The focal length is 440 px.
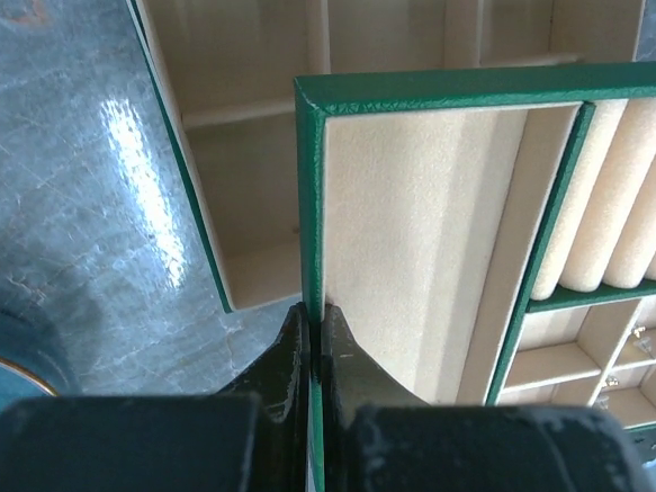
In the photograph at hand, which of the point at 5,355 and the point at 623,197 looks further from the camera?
the point at 5,355

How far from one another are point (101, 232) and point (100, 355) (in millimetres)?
84

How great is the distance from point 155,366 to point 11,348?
100 mm

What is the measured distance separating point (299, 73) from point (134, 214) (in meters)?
0.119

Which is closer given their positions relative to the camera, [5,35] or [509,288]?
[509,288]

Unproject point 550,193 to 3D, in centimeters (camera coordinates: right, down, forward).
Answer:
(6.1, -1.5, 12.2)

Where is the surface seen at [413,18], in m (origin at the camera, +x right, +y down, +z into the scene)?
(0.046, -0.122, 0.238)

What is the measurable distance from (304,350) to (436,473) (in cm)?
6.9

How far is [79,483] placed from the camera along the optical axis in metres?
0.029

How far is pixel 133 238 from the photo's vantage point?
249 millimetres

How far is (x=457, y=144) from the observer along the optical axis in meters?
0.123

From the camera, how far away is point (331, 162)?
0.119m

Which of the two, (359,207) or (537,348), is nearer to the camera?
(359,207)

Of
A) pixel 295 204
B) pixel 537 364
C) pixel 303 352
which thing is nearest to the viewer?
pixel 303 352

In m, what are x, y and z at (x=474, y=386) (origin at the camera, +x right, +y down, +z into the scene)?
(0.056, 0.054, 0.169)

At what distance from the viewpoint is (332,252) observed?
13.3cm

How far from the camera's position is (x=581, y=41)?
0.245m

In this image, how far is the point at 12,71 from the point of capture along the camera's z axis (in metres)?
0.201

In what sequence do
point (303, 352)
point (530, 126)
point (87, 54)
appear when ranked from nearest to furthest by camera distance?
point (303, 352), point (530, 126), point (87, 54)

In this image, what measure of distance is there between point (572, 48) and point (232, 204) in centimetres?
21.3

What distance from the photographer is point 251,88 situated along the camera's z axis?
0.752 feet

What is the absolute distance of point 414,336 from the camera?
15.9cm

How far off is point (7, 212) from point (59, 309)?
6.2cm
